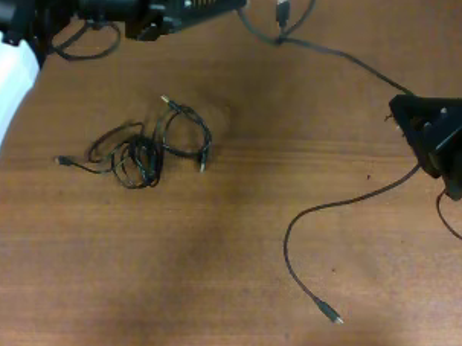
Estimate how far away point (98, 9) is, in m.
0.583
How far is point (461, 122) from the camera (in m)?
0.608
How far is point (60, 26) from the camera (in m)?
0.533
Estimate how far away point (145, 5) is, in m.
0.569
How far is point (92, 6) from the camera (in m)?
0.580
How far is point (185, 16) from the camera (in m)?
0.596
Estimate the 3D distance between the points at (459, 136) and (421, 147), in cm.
3.3
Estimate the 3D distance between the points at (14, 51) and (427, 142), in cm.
36.4
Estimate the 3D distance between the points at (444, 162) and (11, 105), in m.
0.381
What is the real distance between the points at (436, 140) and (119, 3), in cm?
29.9
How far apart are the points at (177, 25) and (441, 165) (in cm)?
26.7
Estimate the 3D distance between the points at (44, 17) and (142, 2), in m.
0.107
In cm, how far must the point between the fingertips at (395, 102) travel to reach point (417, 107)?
2.7
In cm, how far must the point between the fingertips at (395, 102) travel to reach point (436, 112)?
4.6
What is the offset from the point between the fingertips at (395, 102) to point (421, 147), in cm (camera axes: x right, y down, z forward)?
-0.3, 4.4, -8.7
